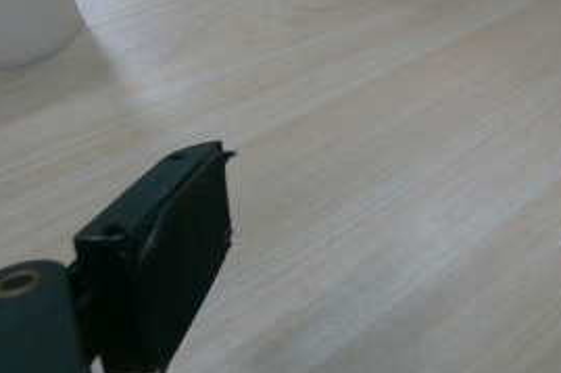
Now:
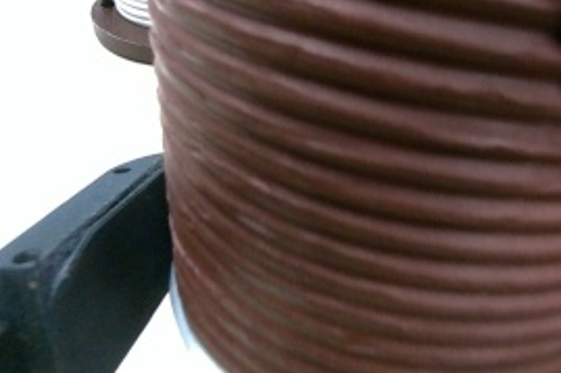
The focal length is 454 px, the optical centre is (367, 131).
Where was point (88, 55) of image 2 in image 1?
out of view
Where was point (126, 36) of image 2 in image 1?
out of view
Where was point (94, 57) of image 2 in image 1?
out of view
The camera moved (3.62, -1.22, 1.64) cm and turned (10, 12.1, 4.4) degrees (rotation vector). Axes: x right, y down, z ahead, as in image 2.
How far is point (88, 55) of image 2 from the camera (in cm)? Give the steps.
Same point in image 1: out of view, so can't triangulate
Depth by eye: about 24.7 cm
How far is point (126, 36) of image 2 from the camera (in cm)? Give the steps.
Same point in image 1: out of view, so can't triangulate
Depth by eye: about 24.5 cm
